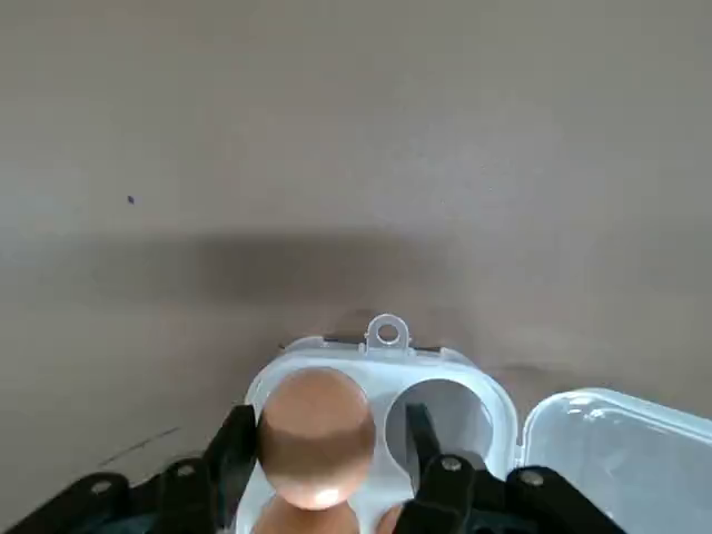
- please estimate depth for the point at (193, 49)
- 7.3 inches.
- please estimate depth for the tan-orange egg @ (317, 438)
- 5.3 inches.
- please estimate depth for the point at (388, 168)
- 7.4 inches.
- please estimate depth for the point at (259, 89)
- 7.3 inches.
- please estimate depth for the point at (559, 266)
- 7.4 inches.
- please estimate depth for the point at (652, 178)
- 7.3 inches.
